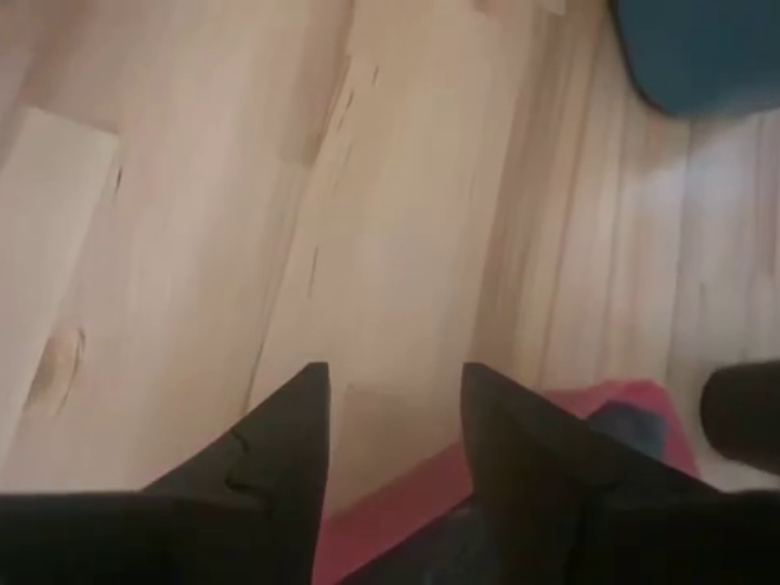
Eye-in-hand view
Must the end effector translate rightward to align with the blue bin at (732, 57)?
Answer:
Yep.
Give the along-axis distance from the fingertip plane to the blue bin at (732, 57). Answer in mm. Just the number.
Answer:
247
